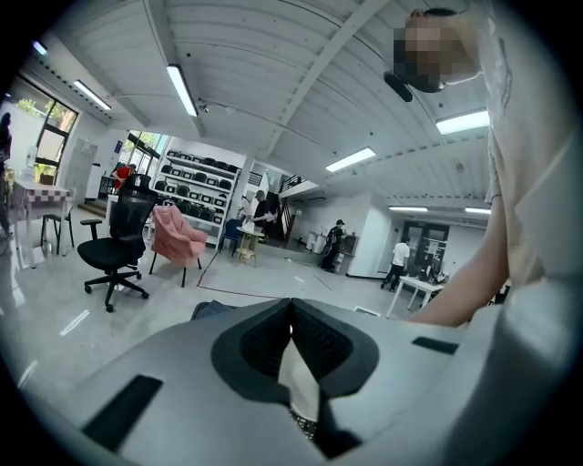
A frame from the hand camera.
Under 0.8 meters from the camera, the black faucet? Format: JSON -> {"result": null}
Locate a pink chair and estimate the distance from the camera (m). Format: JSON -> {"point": [178, 238], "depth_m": 1.30}
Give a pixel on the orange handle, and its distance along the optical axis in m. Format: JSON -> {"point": null, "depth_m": null}
